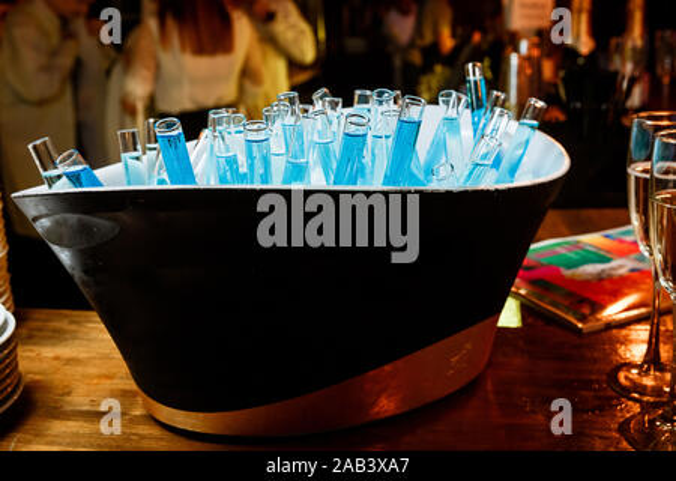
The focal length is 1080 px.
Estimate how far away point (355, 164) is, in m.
0.889
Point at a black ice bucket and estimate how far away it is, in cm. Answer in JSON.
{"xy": [296, 293], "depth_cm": 84.5}
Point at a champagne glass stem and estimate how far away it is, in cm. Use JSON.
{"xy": [654, 325], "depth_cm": 101.3}
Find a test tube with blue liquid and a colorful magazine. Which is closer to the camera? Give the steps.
Test tube with blue liquid: at (446, 143), depth ~ 95.1 cm
Colorful magazine: at (589, 280), depth ~ 118.3 cm
Compare the depths: 95.1 < 118.3
Answer: test tube with blue liquid
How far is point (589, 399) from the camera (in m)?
0.958
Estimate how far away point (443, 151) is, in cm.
94.3
